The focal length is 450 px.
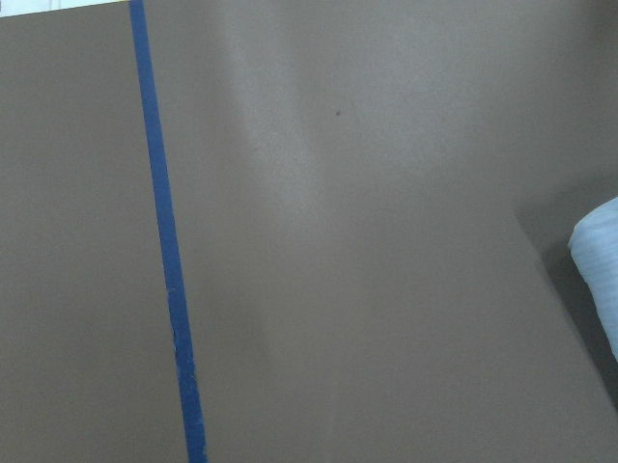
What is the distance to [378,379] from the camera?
0.25 meters

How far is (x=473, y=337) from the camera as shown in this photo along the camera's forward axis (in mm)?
262

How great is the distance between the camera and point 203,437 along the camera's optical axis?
0.783ft

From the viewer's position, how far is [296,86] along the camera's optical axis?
0.31m

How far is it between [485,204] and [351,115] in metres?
0.10

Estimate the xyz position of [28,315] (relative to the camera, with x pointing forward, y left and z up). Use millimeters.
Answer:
(252, 158, -46)

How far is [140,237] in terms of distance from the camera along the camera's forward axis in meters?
0.27

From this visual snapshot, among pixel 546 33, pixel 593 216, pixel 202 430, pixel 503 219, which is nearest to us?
pixel 202 430

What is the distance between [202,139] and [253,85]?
0.172 ft

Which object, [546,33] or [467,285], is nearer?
[467,285]

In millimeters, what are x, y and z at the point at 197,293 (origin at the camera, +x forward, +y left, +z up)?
(261, 65, -35)

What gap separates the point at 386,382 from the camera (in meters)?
0.25

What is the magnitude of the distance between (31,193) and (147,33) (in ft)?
0.44

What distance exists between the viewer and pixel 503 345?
10.30 inches

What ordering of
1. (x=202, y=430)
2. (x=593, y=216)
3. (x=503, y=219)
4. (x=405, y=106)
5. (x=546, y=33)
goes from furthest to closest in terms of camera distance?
(x=546, y=33), (x=405, y=106), (x=503, y=219), (x=593, y=216), (x=202, y=430)

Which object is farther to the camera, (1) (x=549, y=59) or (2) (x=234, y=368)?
(1) (x=549, y=59)

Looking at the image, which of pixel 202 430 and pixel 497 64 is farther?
pixel 497 64

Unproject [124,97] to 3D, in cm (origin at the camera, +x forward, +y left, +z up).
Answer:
(29.6, 12.2, 9.0)

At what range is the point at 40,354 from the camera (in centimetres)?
24.7

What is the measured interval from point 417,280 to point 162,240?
15.5cm

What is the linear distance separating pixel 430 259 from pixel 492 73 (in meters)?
0.15

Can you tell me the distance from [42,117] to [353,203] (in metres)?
0.21

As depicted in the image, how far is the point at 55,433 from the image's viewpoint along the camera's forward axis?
23.6 cm
